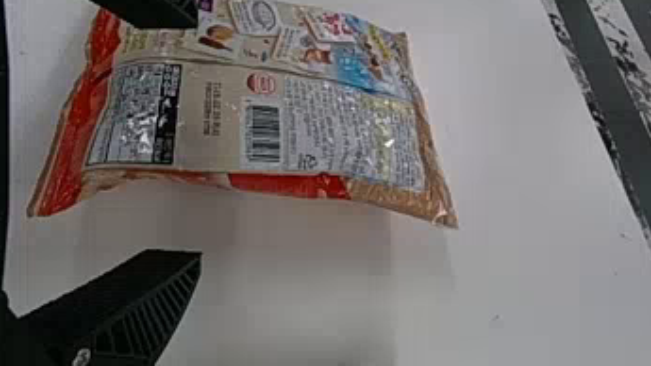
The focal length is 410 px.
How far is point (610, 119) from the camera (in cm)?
193.6
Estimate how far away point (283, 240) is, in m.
0.248
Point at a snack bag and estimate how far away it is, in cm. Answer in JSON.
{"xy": [267, 102], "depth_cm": 21.5}
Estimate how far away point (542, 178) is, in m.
0.374
